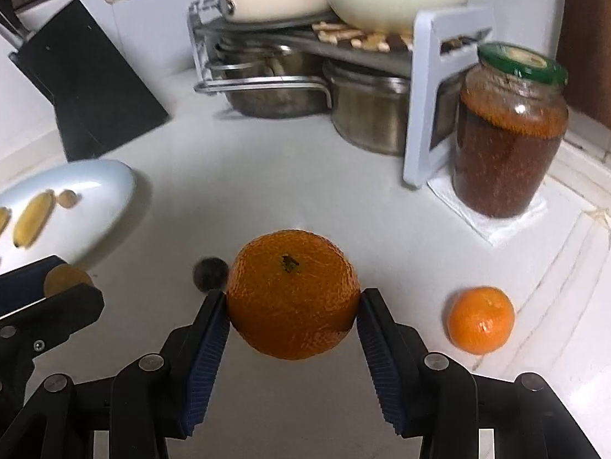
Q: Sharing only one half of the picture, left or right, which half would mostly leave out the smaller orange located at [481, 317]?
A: left
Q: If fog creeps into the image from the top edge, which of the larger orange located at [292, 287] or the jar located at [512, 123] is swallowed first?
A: the jar
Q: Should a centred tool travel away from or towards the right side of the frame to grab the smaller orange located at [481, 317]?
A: towards
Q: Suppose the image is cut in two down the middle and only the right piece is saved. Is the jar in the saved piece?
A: yes
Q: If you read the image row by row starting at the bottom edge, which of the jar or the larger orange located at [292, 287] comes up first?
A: the larger orange
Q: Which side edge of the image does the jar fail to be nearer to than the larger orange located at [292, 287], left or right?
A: left
